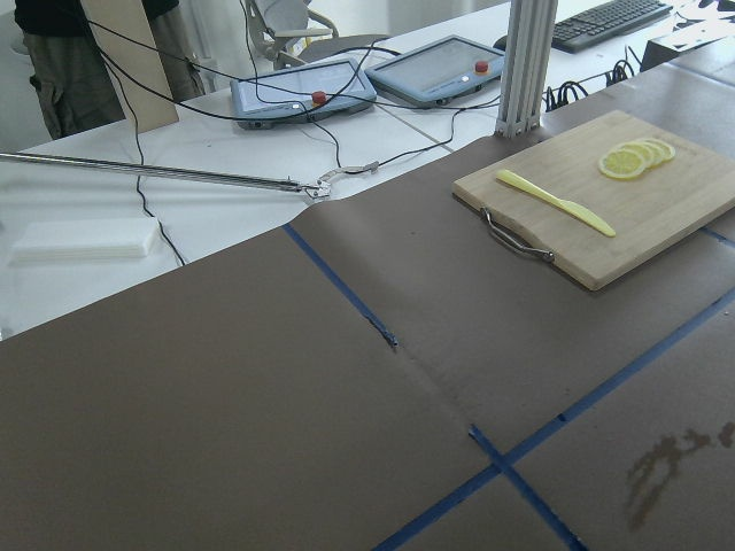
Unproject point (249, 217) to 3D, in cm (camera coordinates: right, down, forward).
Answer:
(-19.4, -10.0, 87.6)

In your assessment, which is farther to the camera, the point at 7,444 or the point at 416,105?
the point at 416,105

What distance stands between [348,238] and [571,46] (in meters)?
0.963

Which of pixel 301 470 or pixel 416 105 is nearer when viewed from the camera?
pixel 301 470

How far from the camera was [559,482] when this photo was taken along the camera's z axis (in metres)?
0.420

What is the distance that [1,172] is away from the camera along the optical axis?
1.019 meters

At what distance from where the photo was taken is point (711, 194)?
0.658m

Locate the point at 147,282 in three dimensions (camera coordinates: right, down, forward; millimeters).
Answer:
(-253, 5, 613)

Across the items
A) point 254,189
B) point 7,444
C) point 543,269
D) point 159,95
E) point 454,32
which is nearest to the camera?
point 7,444

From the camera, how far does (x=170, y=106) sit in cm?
111.1

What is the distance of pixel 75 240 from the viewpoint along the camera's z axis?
33.16 inches

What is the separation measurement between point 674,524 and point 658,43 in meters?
1.085

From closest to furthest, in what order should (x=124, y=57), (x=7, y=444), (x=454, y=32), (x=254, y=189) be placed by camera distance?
(x=7, y=444) → (x=254, y=189) → (x=124, y=57) → (x=454, y=32)

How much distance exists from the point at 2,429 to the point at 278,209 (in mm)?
513

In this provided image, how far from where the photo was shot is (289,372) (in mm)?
512

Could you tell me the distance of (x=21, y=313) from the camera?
75.0 cm

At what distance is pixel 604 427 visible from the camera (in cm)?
45.3

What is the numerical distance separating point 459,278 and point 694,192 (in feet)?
1.075

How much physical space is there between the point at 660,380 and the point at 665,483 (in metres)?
0.103

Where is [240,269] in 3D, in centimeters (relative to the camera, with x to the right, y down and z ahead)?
(-14.9, -1.1, 62.5)

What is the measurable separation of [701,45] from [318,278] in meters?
0.976

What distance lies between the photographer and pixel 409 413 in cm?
47.3

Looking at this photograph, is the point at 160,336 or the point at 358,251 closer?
the point at 160,336
